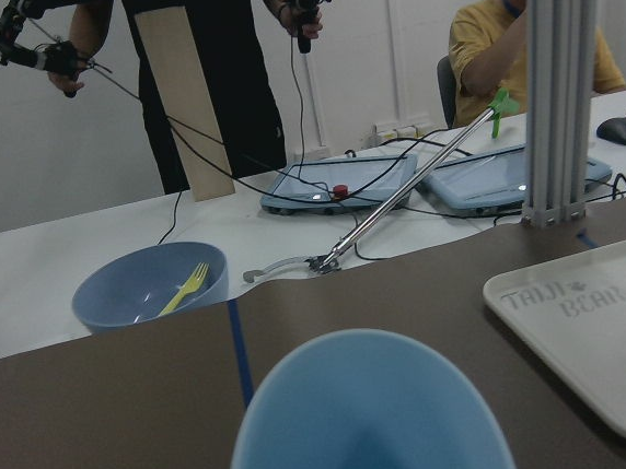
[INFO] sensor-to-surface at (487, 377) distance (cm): 37
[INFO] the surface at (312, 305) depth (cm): 47
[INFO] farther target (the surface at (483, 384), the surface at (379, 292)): surface at (379, 292)
